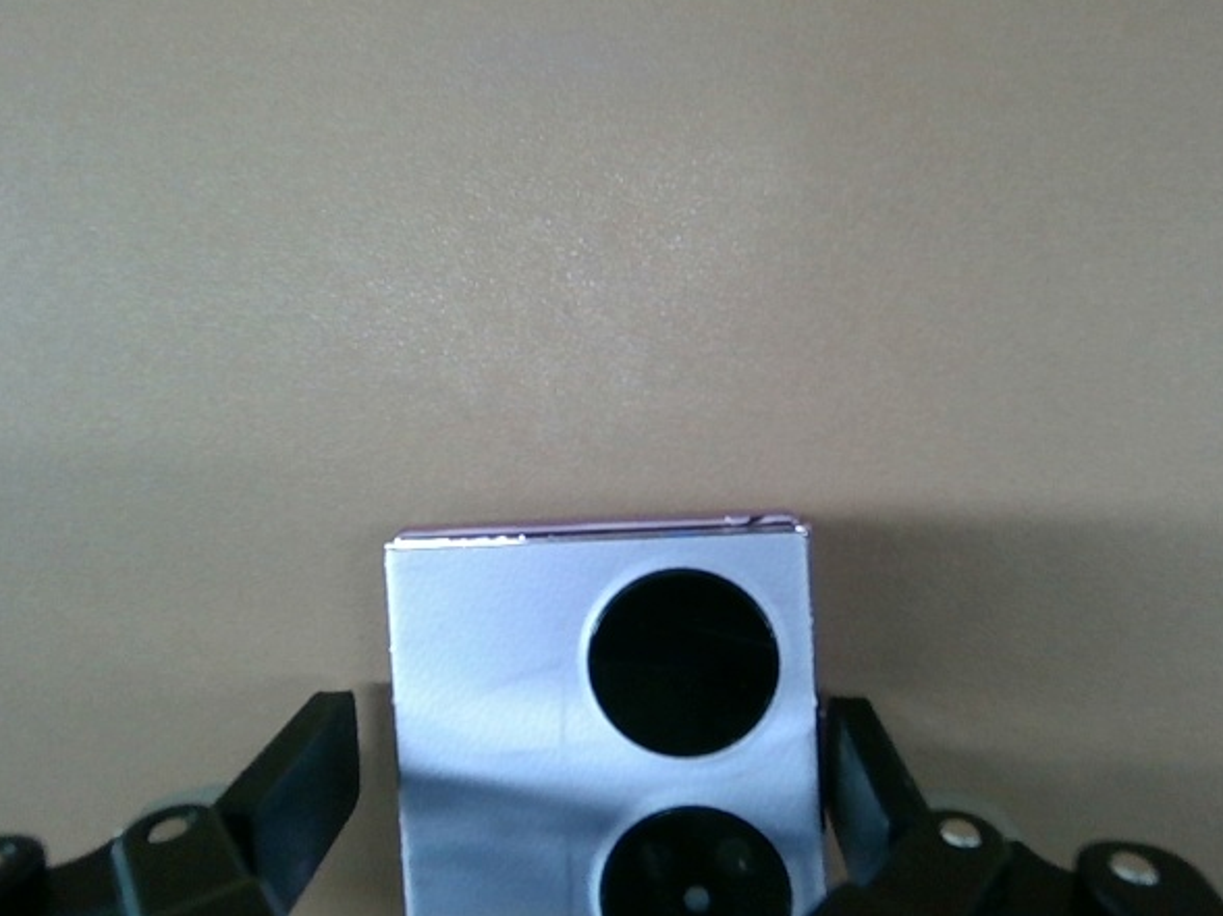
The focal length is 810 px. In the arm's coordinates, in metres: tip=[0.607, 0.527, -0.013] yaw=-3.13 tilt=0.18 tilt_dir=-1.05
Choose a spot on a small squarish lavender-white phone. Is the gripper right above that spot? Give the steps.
Small squarish lavender-white phone: pixel (493, 725)
Where the gripper would land: (600, 717)
Gap right in the picture ~ -0.012 m
Gap up in the picture ~ 0.010 m
Picture right, in the arm's axes = (cos(yaw), sin(yaw)) = (cos(-3.13), sin(-3.13)) = (-1.000, -0.012)
Picture up, in the arm's axes = (-sin(yaw), cos(yaw)) = (0.012, -1.000)
Move = gap right * picture right + gap up * picture up = -0.012 * (-1.000, -0.012) + 0.010 * (0.012, -1.000) = (0.012, -0.010) m
Goal = tip + move = (0.607, 0.527) + (0.012, -0.010) = (0.619, 0.517) m
Distance to move = sqrt(0.012**2 + (-0.010)**2) = 0.016 m
Lined up (within 0.02 m)? 0.016 < 0.02, so yes
